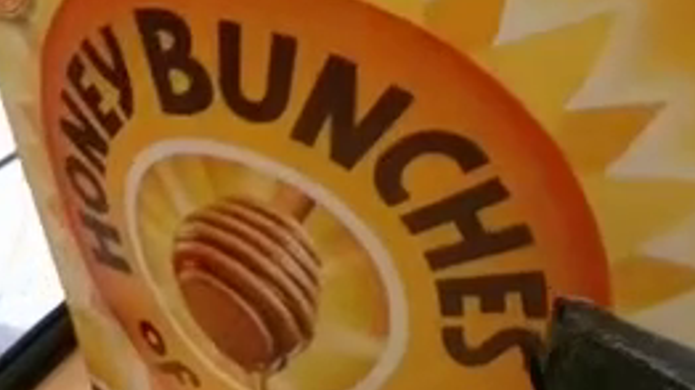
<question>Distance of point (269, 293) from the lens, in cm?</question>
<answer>19.3 centimetres</answer>
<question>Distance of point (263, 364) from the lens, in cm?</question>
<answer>20.6 centimetres</answer>
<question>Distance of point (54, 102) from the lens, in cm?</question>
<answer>19.4 centimetres</answer>
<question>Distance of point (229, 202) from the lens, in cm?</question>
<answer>18.5 centimetres</answer>
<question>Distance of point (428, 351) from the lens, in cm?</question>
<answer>18.2 centimetres</answer>
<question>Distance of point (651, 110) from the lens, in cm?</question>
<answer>14.2 centimetres</answer>
